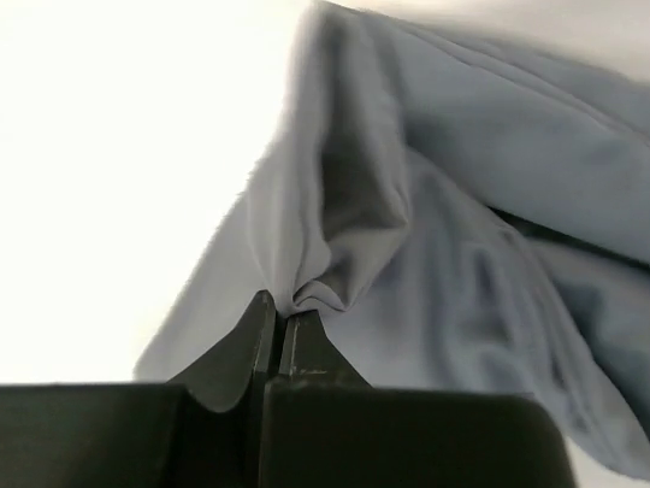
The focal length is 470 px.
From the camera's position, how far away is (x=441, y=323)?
0.721ft

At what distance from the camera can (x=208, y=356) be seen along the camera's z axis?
9.3cm

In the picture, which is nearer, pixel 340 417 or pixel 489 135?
pixel 340 417

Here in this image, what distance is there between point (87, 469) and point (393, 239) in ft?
0.554

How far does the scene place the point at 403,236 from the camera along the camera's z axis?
0.646 ft

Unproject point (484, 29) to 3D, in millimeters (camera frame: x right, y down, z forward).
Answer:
(72, -97, 218)

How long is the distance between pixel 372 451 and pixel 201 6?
9.70 inches

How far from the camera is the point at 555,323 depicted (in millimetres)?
198

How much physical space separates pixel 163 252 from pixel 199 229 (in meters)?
0.026

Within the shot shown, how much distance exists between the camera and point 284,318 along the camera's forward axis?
0.394ft

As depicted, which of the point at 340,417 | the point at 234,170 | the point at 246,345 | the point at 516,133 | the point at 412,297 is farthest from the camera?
the point at 234,170

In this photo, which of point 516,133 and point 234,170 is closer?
point 516,133

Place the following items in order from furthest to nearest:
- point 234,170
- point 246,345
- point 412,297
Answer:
1. point 234,170
2. point 412,297
3. point 246,345

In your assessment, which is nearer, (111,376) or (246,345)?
(246,345)

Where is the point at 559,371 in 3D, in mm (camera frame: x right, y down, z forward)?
(97, 53, 198)

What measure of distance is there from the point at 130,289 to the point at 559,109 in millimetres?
232

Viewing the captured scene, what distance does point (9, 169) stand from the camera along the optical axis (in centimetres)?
26.0

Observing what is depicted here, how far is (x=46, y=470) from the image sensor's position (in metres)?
0.030

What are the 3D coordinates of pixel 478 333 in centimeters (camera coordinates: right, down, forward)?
(6.8, 4.0, 21.3)

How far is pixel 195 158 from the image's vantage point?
0.803 ft

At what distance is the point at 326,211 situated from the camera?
0.183 meters

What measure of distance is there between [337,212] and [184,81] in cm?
11.5

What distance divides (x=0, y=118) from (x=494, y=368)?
0.288m
